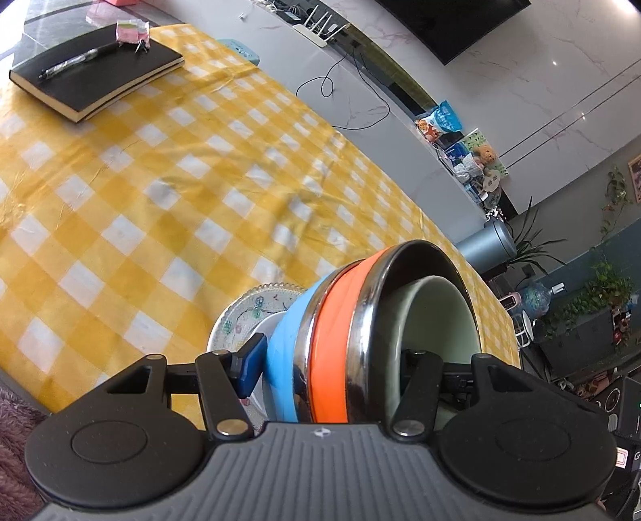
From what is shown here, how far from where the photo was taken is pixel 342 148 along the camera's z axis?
515mm

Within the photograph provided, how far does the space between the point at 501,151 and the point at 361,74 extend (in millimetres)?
988

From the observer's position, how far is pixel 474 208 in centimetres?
163.5

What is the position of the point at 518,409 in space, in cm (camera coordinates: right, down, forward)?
(4.9, 3.7, 5.6)

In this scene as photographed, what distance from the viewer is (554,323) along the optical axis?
7.165 ft

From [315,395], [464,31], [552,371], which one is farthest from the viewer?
[552,371]

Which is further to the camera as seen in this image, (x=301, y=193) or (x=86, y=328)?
(x=301, y=193)

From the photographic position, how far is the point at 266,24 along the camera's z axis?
113.9 centimetres

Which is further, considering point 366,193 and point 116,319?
point 366,193

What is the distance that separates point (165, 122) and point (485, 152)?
1778 mm

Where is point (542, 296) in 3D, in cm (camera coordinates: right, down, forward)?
(185.7, 29.1, 199.8)

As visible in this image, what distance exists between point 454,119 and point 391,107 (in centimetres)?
41.9

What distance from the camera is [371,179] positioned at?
532 millimetres

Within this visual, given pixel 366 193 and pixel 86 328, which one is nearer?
pixel 86 328

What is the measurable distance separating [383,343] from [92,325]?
0.606 ft

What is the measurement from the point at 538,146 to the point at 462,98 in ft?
1.966

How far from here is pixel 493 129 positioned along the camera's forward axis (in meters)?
1.472

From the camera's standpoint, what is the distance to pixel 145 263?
8.03 inches

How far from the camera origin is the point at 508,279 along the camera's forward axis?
2.227 metres

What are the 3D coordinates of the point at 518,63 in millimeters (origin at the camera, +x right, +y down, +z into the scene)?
(1101, -1114, 1131)

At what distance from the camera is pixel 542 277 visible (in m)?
2.121

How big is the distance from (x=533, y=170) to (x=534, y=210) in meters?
0.327

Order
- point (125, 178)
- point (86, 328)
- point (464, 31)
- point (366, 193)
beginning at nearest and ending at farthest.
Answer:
point (86, 328) < point (125, 178) < point (366, 193) < point (464, 31)
